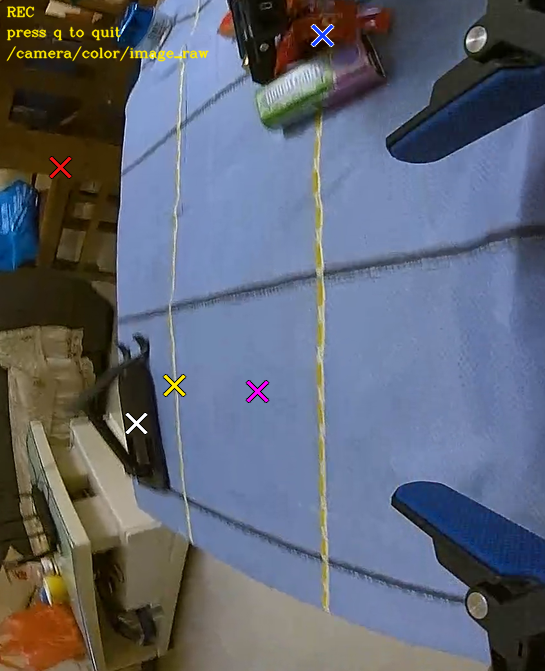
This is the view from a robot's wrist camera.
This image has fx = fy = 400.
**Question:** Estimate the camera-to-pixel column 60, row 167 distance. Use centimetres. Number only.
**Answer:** 75

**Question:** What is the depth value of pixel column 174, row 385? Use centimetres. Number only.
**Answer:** 33

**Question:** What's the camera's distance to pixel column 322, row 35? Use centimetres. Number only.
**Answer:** 17

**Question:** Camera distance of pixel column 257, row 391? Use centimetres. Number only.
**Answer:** 25

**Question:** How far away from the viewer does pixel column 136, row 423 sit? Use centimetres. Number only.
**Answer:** 37

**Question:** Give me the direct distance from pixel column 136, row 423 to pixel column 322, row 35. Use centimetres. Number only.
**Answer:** 36

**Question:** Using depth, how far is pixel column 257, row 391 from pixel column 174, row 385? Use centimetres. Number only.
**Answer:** 11

